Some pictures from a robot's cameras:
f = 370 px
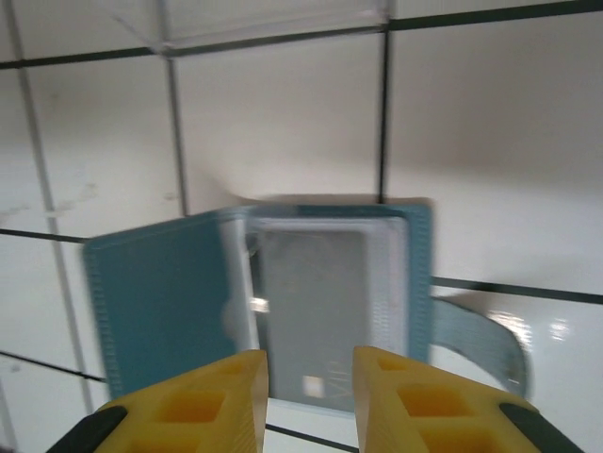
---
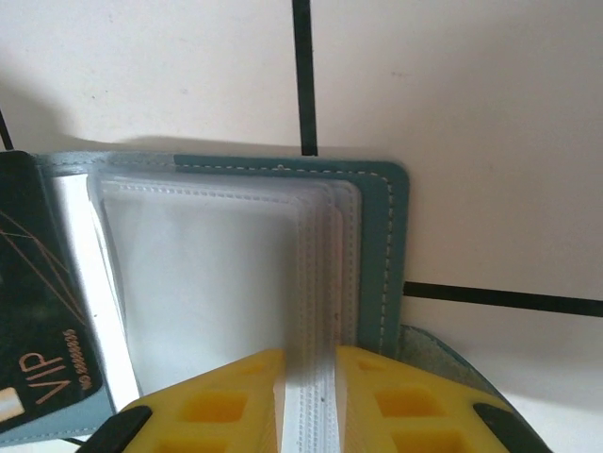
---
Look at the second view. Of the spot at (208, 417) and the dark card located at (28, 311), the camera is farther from the dark card located at (28, 311).
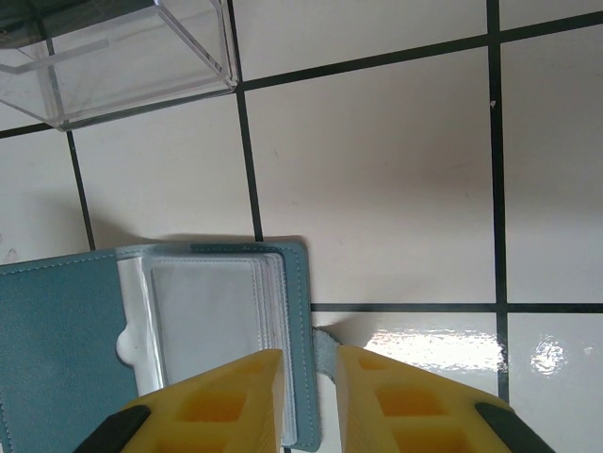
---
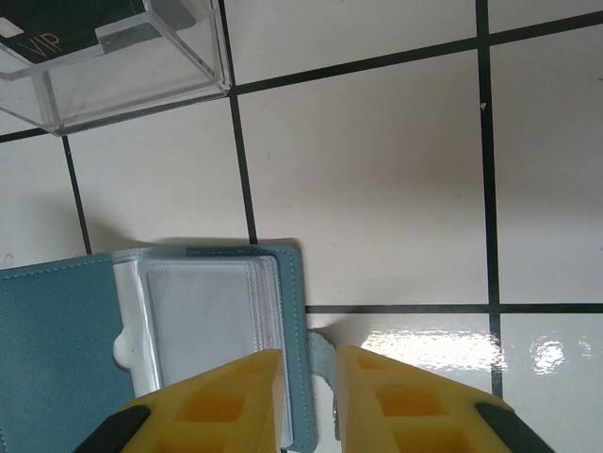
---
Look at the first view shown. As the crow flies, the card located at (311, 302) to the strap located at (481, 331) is 7.3 cm.
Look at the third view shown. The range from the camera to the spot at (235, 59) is 15.8 cm.
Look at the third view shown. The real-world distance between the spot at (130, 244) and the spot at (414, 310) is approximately 14.5 cm.
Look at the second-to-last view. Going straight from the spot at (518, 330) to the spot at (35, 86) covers 25.0 cm.
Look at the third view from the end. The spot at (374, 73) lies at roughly 7.4 cm from the camera.
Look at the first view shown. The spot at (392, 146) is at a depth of 14.9 cm.
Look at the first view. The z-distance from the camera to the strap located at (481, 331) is 15.6 cm.
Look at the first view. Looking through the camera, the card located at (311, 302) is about 17.2 cm away.
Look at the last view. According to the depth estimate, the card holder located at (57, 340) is 16.7 cm from the camera.
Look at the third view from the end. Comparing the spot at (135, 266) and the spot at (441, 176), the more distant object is the spot at (135, 266).
